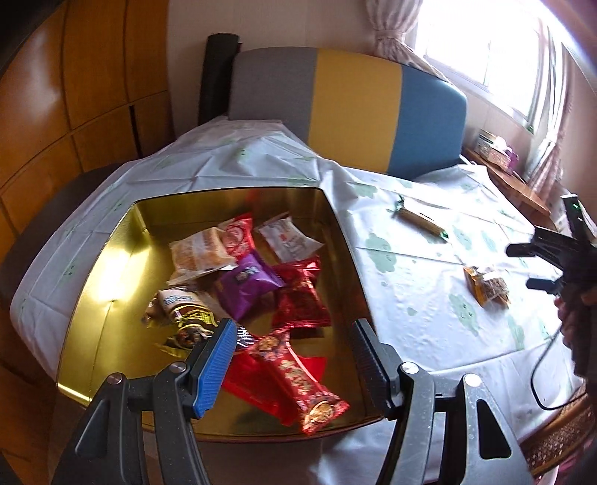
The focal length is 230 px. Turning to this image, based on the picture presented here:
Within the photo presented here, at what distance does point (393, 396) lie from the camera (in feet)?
0.197

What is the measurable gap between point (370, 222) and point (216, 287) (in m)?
0.243

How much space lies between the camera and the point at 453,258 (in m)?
0.306

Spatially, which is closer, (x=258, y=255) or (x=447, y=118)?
(x=258, y=255)

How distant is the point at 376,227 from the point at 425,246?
0.086 metres

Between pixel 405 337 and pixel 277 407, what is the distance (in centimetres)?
14.7

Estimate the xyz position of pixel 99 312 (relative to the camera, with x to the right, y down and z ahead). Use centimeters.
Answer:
(-21.8, 5.8, 18.5)

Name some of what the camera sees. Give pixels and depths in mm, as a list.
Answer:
- orange biscuit pack (199, 254): 225 mm
- purple packet (246, 284): 203 mm
- crumpled gold-and-brown wrapper (178, 313): 162 mm
- small red-and-white packet (238, 235): 268 mm
- darker red packet (298, 295): 200 mm
- long red packet (298, 381): 142 mm

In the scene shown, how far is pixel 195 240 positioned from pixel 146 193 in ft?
0.806

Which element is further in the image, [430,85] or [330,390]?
[430,85]

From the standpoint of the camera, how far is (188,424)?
0.048 m

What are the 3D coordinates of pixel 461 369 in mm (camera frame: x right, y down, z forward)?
(184, 119, 181)

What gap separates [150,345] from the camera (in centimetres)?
18.5

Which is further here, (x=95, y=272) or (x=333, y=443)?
(x=95, y=272)

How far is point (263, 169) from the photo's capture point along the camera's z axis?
0.434 m

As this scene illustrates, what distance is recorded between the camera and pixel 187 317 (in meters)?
0.161

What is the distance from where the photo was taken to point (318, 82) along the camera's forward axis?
29.23 inches

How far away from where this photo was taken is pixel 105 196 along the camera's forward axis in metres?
0.376
